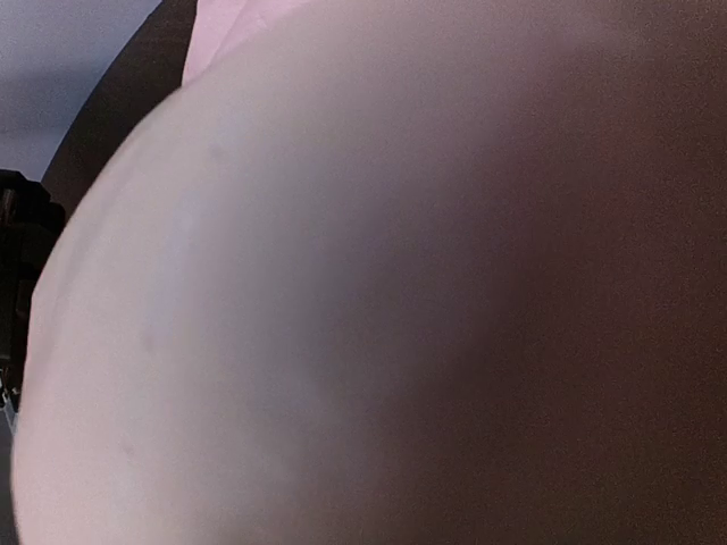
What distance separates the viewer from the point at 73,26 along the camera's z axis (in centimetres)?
37.7

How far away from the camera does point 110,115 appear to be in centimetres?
36.8

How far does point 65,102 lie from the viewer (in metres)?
0.418

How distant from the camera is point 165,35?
0.374m

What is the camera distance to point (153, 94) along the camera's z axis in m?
0.336

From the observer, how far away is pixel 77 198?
34.9cm

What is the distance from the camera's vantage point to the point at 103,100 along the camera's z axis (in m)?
0.392

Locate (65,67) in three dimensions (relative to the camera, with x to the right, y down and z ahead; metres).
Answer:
(-0.456, -0.305, 0.396)

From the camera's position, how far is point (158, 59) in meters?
0.358

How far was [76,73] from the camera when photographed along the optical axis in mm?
410
